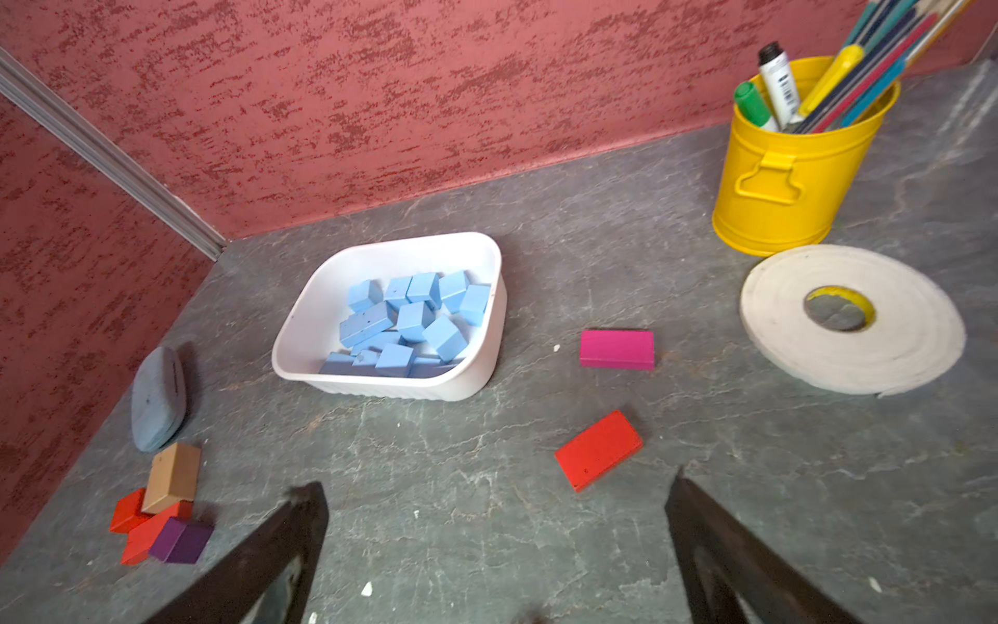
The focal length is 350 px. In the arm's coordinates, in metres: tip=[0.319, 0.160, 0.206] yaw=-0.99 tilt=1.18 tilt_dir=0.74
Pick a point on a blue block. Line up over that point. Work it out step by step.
Blue block: at (376, 319)
Going straight down, the gripper lands at: (593, 573)
Offset right in the image ≈ -0.197 m
Offset up in the image ≈ 0.217 m
Image right, in the arm's axes = (cos(yaw), sin(yaw)) = (cos(-0.99), sin(-0.99)) = (0.549, -0.836)
Image up, in the arm's axes = (-sin(yaw), cos(yaw)) = (0.836, 0.549)
Move = offset right · image right + offset up · image up = -0.197 · (0.549, -0.836) + 0.217 · (0.836, 0.549) = (0.073, 0.284) m
Goal = tip + move = (0.319, 0.160) + (0.073, 0.284) = (0.392, 0.444) m
Distance to move = √(0.073² + 0.284²) = 0.293 m
Lined up to begin with (within 0.02 m)? 0.293 ≥ 0.02, so no
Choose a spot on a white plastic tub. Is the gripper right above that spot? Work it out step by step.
White plastic tub: at (442, 254)
Going straight down, the gripper lands at: (593, 573)
Offset right in the image ≈ -0.114 m
Offset up in the image ≈ 0.272 m
Image right, in the arm's axes = (cos(yaw), sin(yaw)) = (cos(-0.99), sin(-0.99)) = (0.549, -0.836)
Image up, in the arm's axes = (-sin(yaw), cos(yaw)) = (0.836, 0.549)
Move = offset right · image right + offset up · image up = -0.114 · (0.549, -0.836) + 0.272 · (0.836, 0.549) = (0.165, 0.245) m
Goal = tip + move = (0.319, 0.160) + (0.165, 0.245) = (0.484, 0.405) m
Distance to move = √(0.165² + 0.245²) = 0.295 m
Lined up (within 0.02 m)? 0.295 ≥ 0.02, so no
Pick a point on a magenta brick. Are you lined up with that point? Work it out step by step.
Magenta brick: at (611, 347)
Going straight down, the gripper lands at: (593, 573)
Offset right in the image ≈ 0.042 m
Offset up in the image ≈ 0.147 m
Image right, in the arm's axes = (cos(yaw), sin(yaw)) = (cos(-0.99), sin(-0.99)) = (0.549, -0.836)
Image up, in the arm's axes = (-sin(yaw), cos(yaw)) = (0.836, 0.549)
Move = offset right · image right + offset up · image up = 0.042 · (0.549, -0.836) + 0.147 · (0.836, 0.549) = (0.146, 0.046) m
Goal = tip + move = (0.319, 0.160) + (0.146, 0.046) = (0.465, 0.206) m
Distance to move = √(0.146² + 0.046²) = 0.153 m
Lined up (within 0.02 m)? 0.153 ≥ 0.02, so no
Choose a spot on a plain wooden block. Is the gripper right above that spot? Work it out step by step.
Plain wooden block: at (171, 486)
Going straight down, the gripper lands at: (593, 573)
Offset right in the image ≈ -0.408 m
Offset up in the image ≈ 0.071 m
Image right, in the arm's axes = (cos(yaw), sin(yaw)) = (cos(-0.99), sin(-0.99)) = (0.549, -0.836)
Image up, in the arm's axes = (-sin(yaw), cos(yaw)) = (0.836, 0.549)
Move = offset right · image right + offset up · image up = -0.408 · (0.549, -0.836) + 0.071 · (0.836, 0.549) = (-0.165, 0.380) m
Goal = tip + move = (0.319, 0.160) + (-0.165, 0.380) = (0.154, 0.540) m
Distance to move = √((-0.165)² + 0.380²) = 0.414 m
Lined up (within 0.02 m)? 0.414 ≥ 0.02, so no
